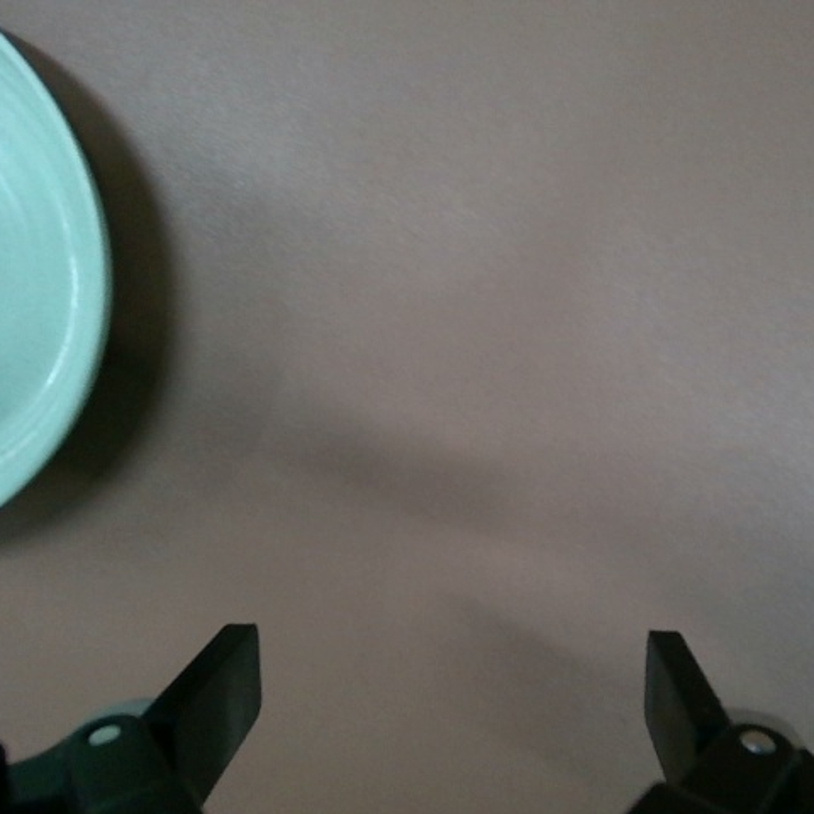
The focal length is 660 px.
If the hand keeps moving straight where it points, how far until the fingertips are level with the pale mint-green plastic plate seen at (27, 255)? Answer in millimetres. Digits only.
75
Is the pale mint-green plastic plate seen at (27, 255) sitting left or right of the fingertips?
left
